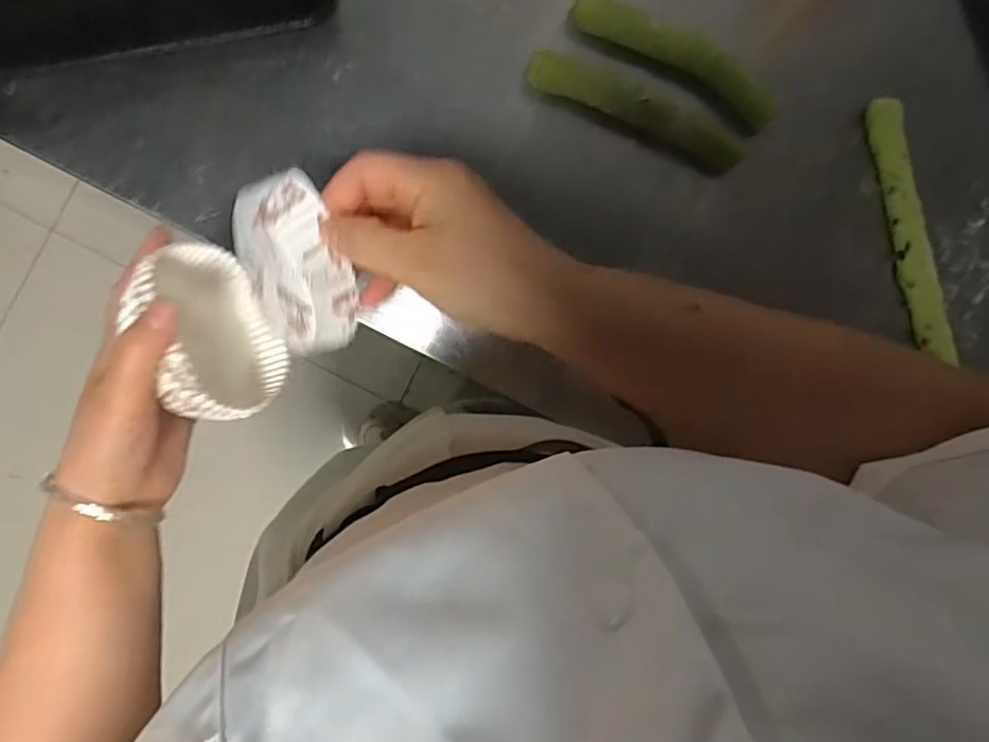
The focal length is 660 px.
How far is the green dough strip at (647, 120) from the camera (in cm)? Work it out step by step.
Opposite edges: (529, 60), (742, 157)
Actual size ≈ 20.6 cm
Size in pixels = √((742 − 529)² + (157 − 60)²) = 234 px
Distance from the camera = focal length × actual size / size in pixels = 660 × 20.6 / 234 = 58.1 cm
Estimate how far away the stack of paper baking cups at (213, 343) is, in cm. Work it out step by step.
Opposite edges: (151, 253), (251, 416)
Actual size ≈ 11.4 cm
Size in pixels = √((251 − 151)² + (416 − 253)²) = 191 px
Distance from the camera = focal length × actual size / size in pixels = 660 × 11.4 / 191 = 39.4 cm
